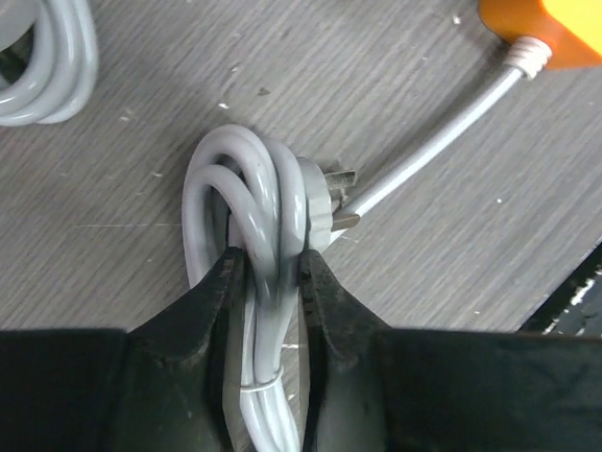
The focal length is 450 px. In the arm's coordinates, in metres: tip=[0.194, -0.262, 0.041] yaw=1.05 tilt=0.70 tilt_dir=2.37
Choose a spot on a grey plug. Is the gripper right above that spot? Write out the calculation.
Grey plug: at (321, 196)
Going straight down, the gripper lands at: (254, 236)
Offset right in the picture ≈ 0.017 m
Offset up in the picture ≈ 0.021 m
Picture right, in the arm's axes = (cos(yaw), sin(yaw)) = (cos(1.05), sin(1.05)) = (0.498, 0.867)
Picture up, in the arm's axes = (-sin(yaw), cos(yaw)) = (-0.867, 0.498)
Move = offset right × picture right + offset up × picture up = 0.017 × (0.498, 0.867) + 0.021 × (-0.867, 0.498) = (-0.010, 0.025) m
Target = tip + move = (0.194, -0.262) + (-0.010, 0.025) = (0.184, -0.237) m
Distance to move = √((-0.010)² + 0.025²) = 0.027 m
Lined up (within 0.02 m)? 0.027 ≥ 0.02, so no
